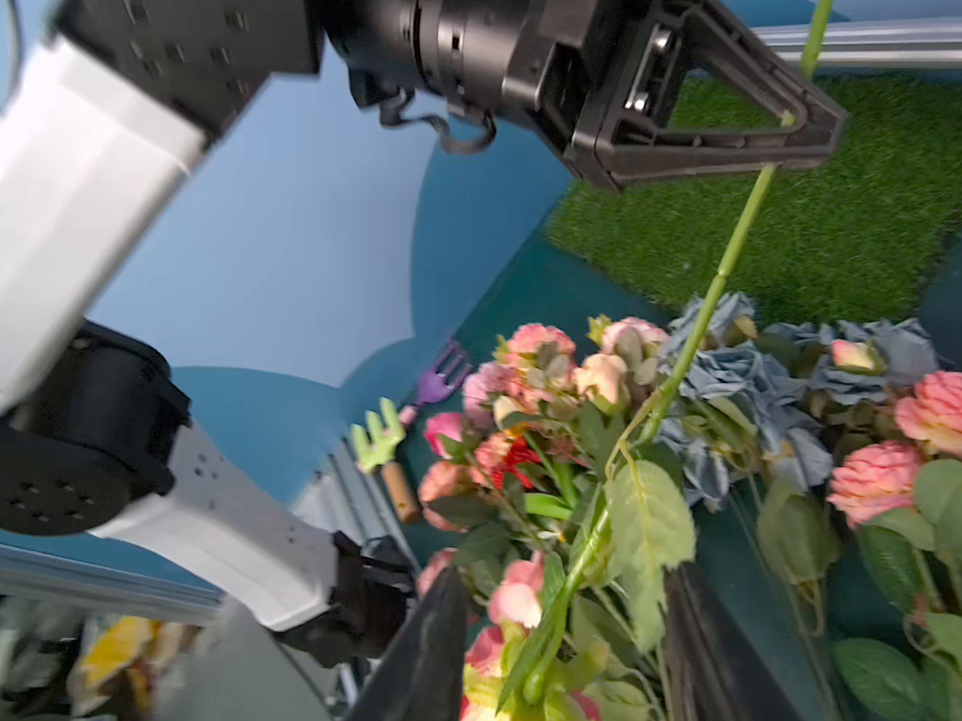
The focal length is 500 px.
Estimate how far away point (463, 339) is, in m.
0.77
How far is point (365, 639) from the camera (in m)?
0.49
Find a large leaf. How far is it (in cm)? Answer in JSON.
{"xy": [883, 680], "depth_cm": 31.4}
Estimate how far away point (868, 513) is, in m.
0.34
